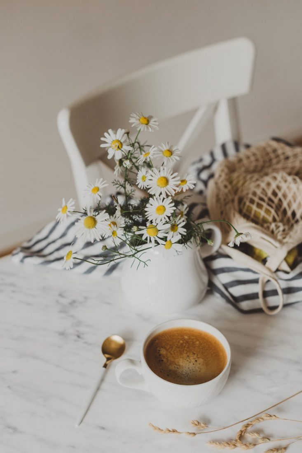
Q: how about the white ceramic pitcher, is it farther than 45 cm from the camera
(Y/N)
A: Y
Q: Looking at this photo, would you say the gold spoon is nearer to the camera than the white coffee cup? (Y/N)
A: N
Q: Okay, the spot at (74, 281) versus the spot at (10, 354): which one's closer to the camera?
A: the spot at (10, 354)
